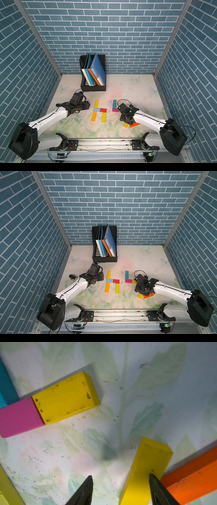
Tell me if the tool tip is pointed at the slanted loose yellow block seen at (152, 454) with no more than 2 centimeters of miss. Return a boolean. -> False
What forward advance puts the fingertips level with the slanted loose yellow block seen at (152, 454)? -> 0.7 centimeters
